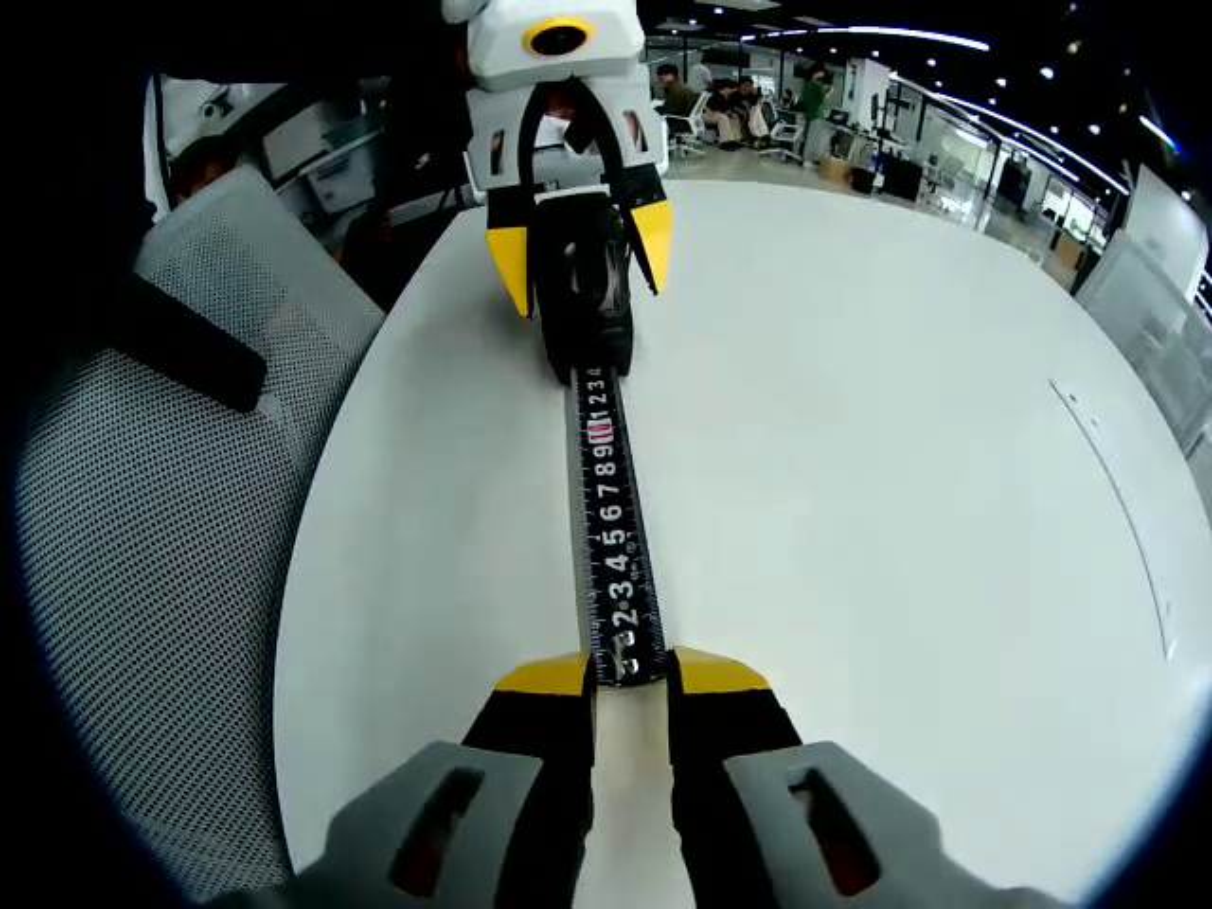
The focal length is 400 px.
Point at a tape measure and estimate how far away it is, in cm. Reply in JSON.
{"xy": [616, 567], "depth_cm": 13.7}
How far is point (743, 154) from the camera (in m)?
3.40
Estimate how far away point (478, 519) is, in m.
0.16
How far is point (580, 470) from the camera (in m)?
0.16
